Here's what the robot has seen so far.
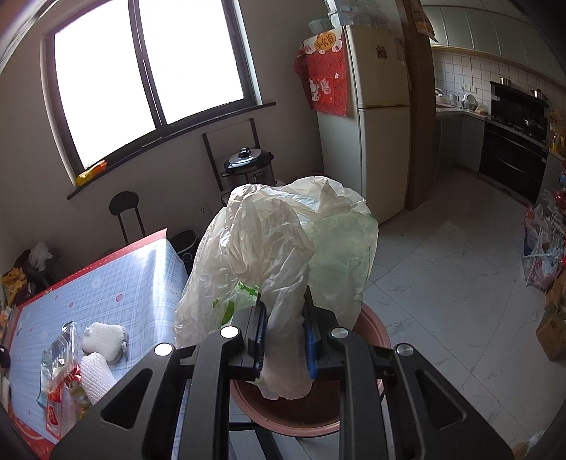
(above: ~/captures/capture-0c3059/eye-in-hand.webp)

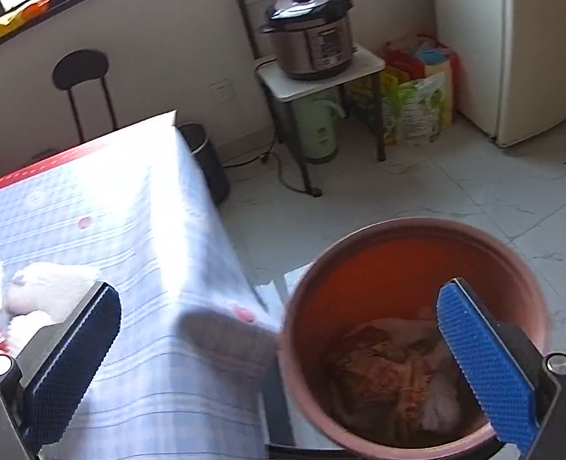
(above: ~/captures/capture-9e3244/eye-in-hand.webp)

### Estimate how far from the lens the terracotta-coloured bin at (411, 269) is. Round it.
I'd say 17 inches.

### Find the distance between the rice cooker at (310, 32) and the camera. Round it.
The camera is 42 inches from the rice cooker at (310, 32).

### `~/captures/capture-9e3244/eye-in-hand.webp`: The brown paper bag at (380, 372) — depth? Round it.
Around 17 inches.

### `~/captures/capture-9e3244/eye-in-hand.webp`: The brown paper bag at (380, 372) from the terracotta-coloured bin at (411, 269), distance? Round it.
That's roughly 5 inches.

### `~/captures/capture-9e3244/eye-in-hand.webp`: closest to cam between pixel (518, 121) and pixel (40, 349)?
That's pixel (40, 349).

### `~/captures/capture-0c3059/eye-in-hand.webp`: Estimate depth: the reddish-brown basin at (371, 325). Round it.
That's 12 inches.

